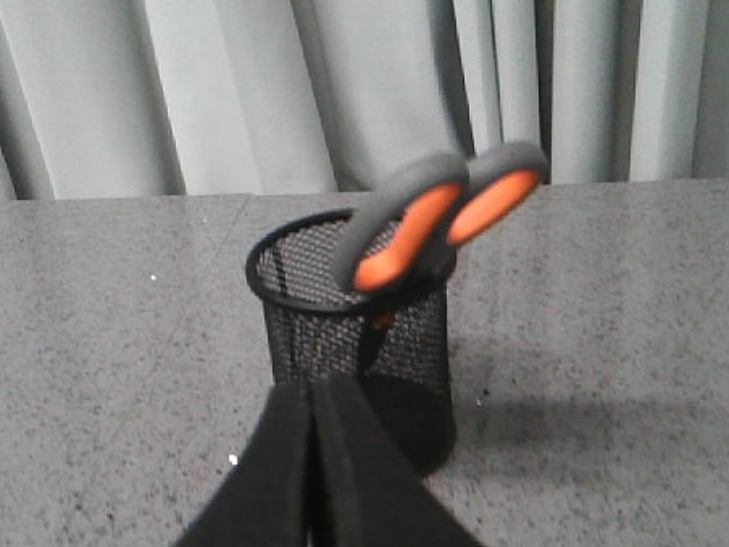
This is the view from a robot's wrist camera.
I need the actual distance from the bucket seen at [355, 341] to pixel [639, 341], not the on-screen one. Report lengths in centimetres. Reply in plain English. Pixel [639, 341] lies at a distance from the bucket seen at [355, 341] of about 18.8 cm.
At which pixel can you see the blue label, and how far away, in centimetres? There isn't a blue label in this view.
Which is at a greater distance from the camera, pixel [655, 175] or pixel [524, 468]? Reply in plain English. Of pixel [655, 175] and pixel [524, 468], the one farther from the camera is pixel [655, 175].
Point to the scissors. [436, 218]
